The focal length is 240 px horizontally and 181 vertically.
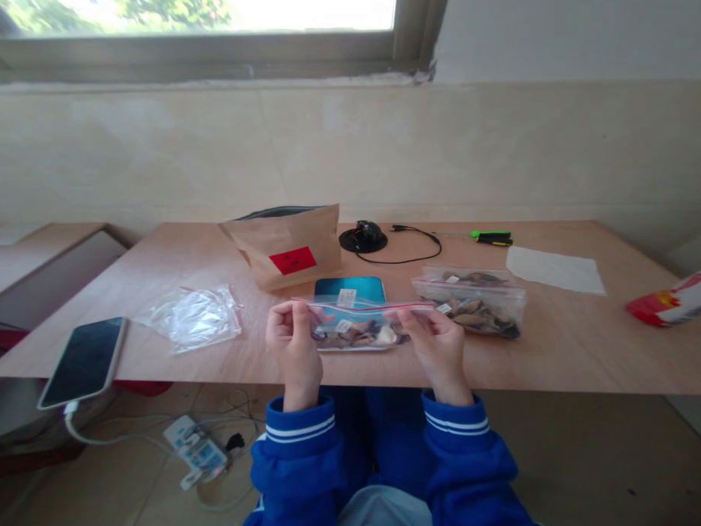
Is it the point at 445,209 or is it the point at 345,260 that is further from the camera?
the point at 445,209

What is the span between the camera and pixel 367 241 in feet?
1.965

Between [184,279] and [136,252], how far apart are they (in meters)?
0.208

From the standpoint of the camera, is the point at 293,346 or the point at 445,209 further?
the point at 445,209

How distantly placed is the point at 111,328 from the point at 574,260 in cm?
92.5

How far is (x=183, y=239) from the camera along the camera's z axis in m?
0.642

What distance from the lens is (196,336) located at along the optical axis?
40.9cm

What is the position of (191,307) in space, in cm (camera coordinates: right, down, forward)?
(-29.9, 11.3, 45.5)

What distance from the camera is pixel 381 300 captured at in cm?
43.1

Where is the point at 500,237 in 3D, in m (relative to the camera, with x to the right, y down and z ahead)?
(0.370, -0.084, 0.596)

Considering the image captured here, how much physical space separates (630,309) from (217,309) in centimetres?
74.1

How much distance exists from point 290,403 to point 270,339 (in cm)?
8.6

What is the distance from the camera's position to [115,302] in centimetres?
46.8

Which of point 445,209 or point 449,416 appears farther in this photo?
point 445,209

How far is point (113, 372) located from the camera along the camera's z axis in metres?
0.355

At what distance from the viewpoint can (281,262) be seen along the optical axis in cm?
40.2

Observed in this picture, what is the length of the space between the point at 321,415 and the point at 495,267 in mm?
486

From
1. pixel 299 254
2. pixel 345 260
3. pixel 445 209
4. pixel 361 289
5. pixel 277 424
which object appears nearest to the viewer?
pixel 277 424

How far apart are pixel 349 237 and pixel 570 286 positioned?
0.485m

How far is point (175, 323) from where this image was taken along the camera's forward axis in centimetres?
42.9

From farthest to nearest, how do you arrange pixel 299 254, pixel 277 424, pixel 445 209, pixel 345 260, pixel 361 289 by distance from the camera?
pixel 445 209 > pixel 345 260 > pixel 361 289 > pixel 299 254 > pixel 277 424

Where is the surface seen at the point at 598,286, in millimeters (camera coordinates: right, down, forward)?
(489, 62, 478)

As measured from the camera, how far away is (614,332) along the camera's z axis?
15.62 inches
